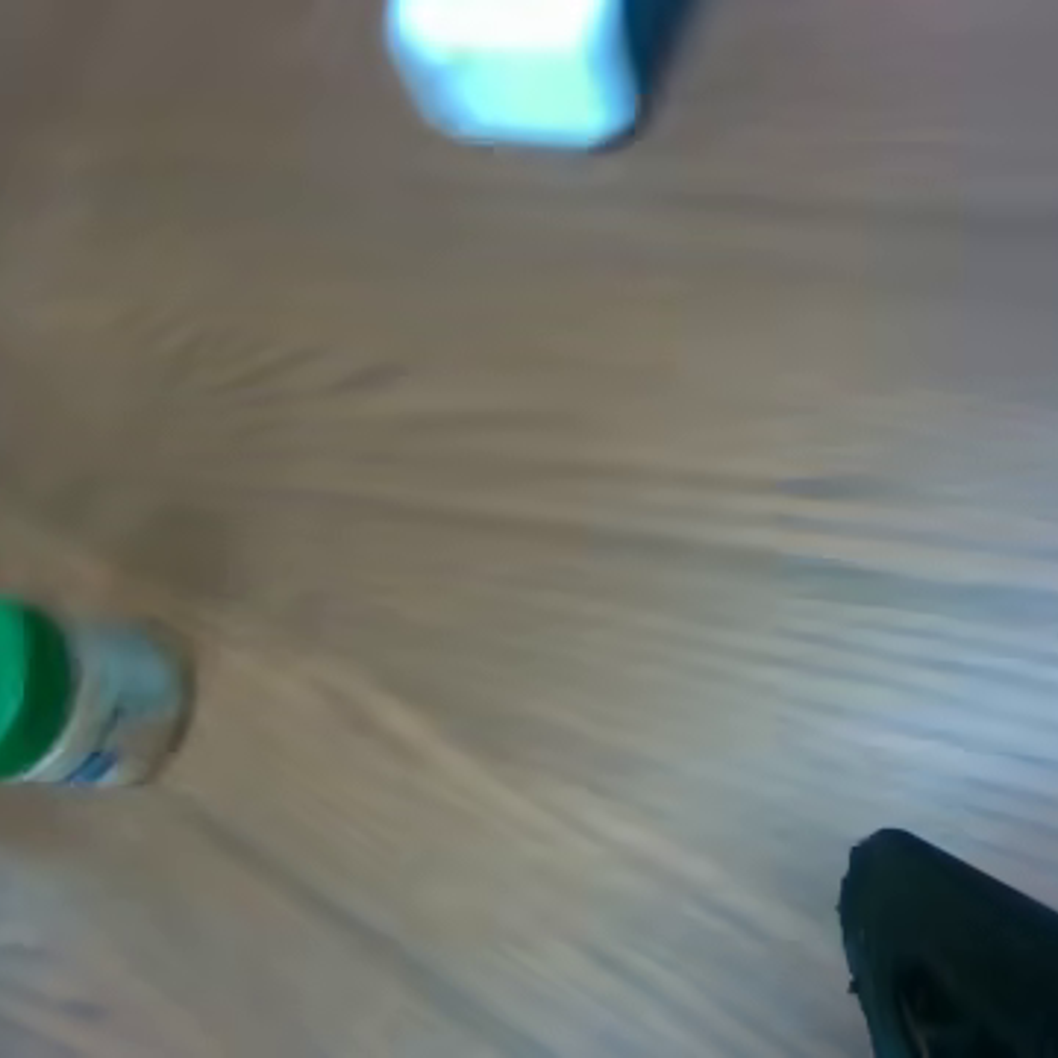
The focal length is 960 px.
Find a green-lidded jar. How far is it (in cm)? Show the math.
Location: (51, 703)
Edges: (44, 780), (53, 619)
Span in pixels = sqrt((53 - 44)**2 + (780 - 619)**2) = 161 px
Real span ~ 6.0 cm
Distance = focal length * real span / span in pixels = 960 * 6.0 / 161 = 35.8 cm
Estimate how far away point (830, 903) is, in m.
0.256
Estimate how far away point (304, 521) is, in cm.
39.1
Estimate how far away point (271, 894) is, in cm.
35.1
